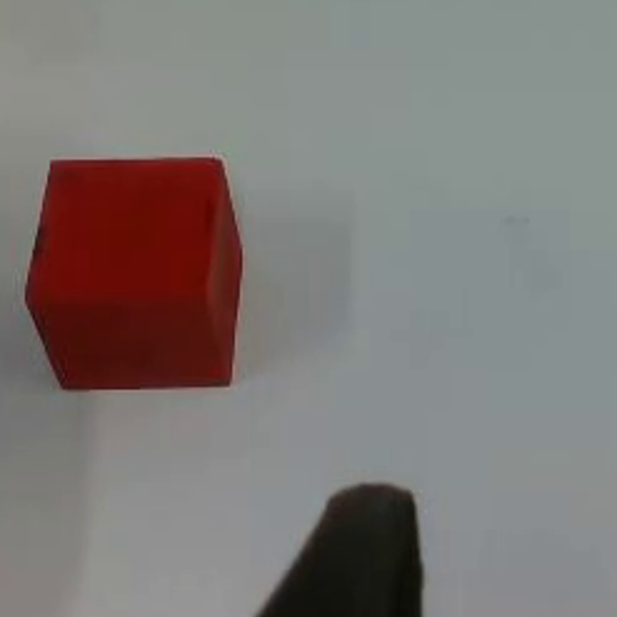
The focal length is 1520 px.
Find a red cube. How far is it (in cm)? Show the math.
Position in the image: (138, 276)
Opposite edges: (133, 161), (133, 388)
Apparent size = 388 − 161 = 227 px
Real size ≈ 6.6 cm
Distance from the camera = focal length × real size / apparent size = 1520 × 6.6 / 227 = 44.2 cm
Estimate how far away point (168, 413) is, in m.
0.438
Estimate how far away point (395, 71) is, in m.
0.525
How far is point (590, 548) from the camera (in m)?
0.410
